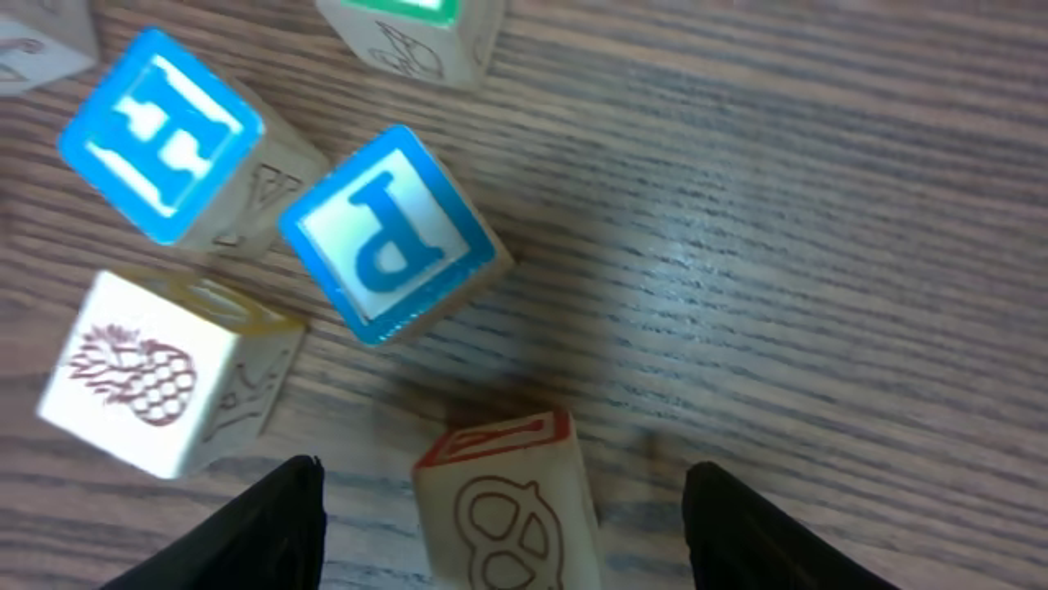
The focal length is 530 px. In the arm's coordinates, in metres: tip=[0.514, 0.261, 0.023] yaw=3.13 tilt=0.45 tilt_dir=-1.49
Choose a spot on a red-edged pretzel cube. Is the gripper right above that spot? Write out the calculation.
Red-edged pretzel cube: at (498, 490)
Spot straight below the gripper: (517, 488)
Offset right in the image: about -0.003 m
Offset up in the image: about 0.001 m
Image right, in the arm's axes = (cos(yaw), sin(yaw)) = (cos(3.13), sin(3.13)) = (-1.000, 0.012)
Image up, in the arm's axes = (-sin(yaw), cos(yaw)) = (-0.012, -1.000)
Move = offset right * image right + offset up * image up = -0.003 * (-1.000, 0.012) + 0.001 * (-0.012, -1.000) = (0.003, -0.001) m
Target = tip + move = (0.514, 0.261) + (0.003, -0.001) = (0.517, 0.260) m
Length of the move = sqrt(0.003^2 + (-0.001)^2) = 0.003 m
Lined up (within 0.02 m)? 0.003 < 0.02, so yes
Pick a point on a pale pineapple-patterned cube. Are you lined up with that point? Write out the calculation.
Pale pineapple-patterned cube: at (141, 376)
Spot straight below the gripper: (517, 488)
Offset right in the image: about -0.069 m
Offset up in the image: about 0.020 m
Image right, in the arm's axes = (cos(yaw), sin(yaw)) = (cos(3.13), sin(3.13)) = (-1.000, 0.012)
Image up, in the arm's axes = (-sin(yaw), cos(yaw)) = (-0.012, -1.000)
Move = offset right * image right + offset up * image up = -0.069 * (-1.000, 0.012) + 0.020 * (-0.012, -1.000) = (0.069, -0.021) m
Target = tip + move = (0.514, 0.261) + (0.069, -0.021) = (0.583, 0.240) m
Length of the move = sqrt(0.069^2 + (-0.021)^2) = 0.072 m
Lined up (within 0.02 m)? 0.072 >= 0.02, so no
